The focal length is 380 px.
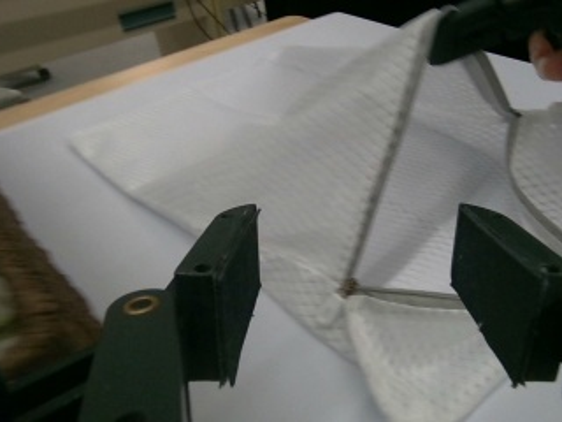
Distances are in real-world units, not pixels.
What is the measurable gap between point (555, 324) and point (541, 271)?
0.010 metres

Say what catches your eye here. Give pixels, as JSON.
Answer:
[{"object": "bag", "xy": [313, 174]}]

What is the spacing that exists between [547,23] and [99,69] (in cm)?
209.8

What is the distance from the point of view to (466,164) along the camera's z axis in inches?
11.96

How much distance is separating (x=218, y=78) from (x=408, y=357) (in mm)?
369

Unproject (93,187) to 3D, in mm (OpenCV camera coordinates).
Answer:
(-149, -19, 321)

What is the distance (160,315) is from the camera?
0.066 metres

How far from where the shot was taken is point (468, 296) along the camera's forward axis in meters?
0.090

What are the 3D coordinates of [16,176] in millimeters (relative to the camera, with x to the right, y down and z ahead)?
(-220, -29, 338)

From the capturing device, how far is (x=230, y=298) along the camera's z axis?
2.98 inches

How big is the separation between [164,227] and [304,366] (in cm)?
14.3

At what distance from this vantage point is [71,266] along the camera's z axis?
26.2cm

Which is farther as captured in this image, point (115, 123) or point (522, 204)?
point (115, 123)

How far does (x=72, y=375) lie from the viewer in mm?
65

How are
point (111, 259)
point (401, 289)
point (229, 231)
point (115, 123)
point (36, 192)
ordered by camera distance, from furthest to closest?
1. point (115, 123)
2. point (36, 192)
3. point (111, 259)
4. point (401, 289)
5. point (229, 231)

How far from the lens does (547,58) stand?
0.204 metres

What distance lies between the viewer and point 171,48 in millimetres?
1894

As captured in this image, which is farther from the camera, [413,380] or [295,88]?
[295,88]
